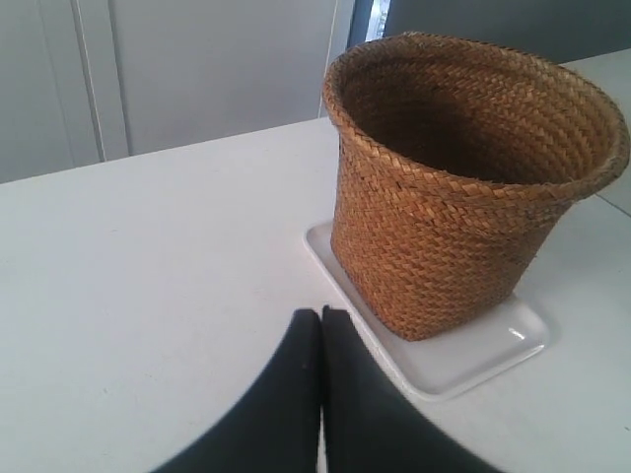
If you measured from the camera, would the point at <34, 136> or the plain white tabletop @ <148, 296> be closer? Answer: The plain white tabletop @ <148, 296>.
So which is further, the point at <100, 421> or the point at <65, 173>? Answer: The point at <65, 173>.
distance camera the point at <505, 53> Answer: 511 mm.
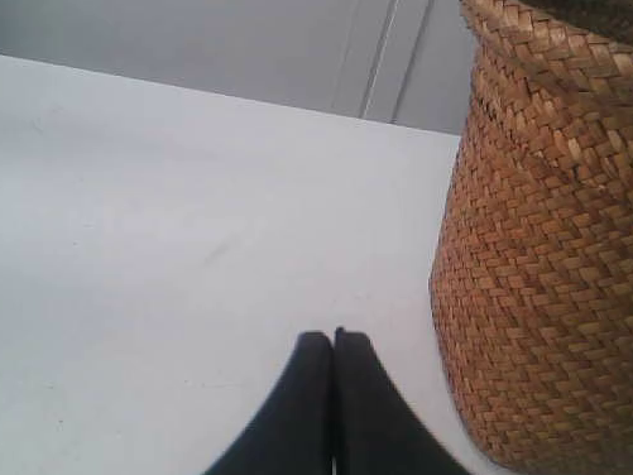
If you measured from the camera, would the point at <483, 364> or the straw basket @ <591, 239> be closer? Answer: The straw basket @ <591, 239>.
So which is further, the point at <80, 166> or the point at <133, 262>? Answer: The point at <80, 166>.
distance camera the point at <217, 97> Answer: 707 mm.
